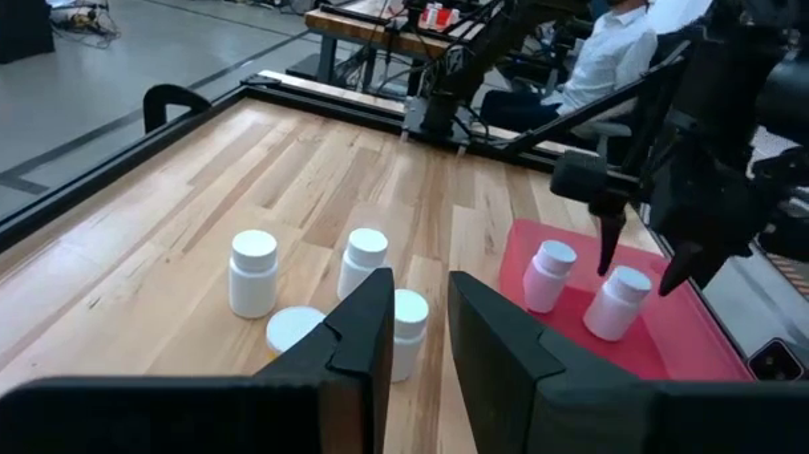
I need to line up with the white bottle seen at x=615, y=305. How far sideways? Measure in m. right by 0.214 m
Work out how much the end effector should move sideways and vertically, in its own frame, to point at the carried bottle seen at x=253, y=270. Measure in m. left by 0.120 m / down by 0.103 m
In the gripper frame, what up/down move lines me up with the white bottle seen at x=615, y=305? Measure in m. down by 0.169 m
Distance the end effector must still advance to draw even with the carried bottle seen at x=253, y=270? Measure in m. about 0.216 m
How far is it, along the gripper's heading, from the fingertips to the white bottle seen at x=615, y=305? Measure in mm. about 270 mm
